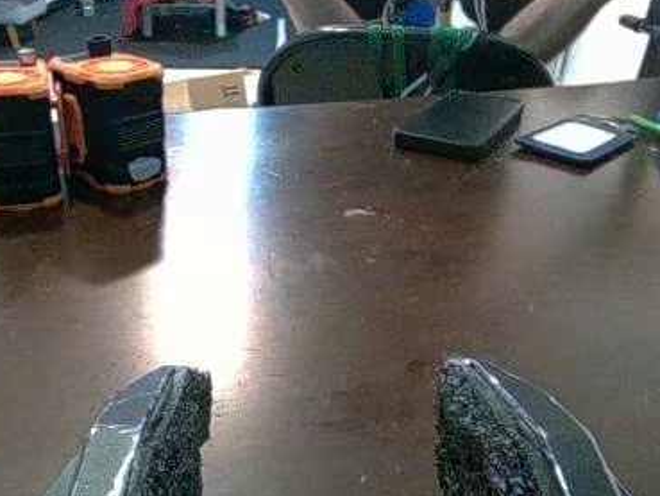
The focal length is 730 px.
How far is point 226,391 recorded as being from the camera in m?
0.331

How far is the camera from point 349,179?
0.581 m

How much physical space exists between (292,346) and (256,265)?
0.290ft

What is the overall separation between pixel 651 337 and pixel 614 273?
0.073 metres

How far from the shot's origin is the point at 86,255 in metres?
0.440

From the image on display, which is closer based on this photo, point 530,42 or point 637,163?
point 637,163

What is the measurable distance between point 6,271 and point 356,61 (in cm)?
67.4

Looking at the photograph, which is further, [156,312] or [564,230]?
[564,230]

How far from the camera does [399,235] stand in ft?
1.634

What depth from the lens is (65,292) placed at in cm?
39.9

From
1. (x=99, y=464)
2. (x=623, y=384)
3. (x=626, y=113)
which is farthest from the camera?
(x=626, y=113)

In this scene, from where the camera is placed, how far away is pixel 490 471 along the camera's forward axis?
8.7 centimetres

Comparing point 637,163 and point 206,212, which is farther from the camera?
point 637,163

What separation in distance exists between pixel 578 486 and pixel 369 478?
21.7 cm

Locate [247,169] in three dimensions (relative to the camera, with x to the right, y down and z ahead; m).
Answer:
(-0.065, -0.061, 0.587)

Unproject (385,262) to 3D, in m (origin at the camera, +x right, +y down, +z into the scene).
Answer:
(0.033, 0.010, 0.461)

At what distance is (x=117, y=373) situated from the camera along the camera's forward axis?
0.335 metres

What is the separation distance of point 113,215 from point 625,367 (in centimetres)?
32.3

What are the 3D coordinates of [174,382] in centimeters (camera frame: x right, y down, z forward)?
(-2.2, 1.9, 10.1)

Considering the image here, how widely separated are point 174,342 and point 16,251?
0.145 m

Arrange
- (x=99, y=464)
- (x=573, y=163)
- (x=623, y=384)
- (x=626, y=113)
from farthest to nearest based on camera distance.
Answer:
(x=626, y=113) > (x=573, y=163) > (x=623, y=384) > (x=99, y=464)

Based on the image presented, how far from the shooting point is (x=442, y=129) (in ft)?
2.184

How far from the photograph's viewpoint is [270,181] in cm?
56.6
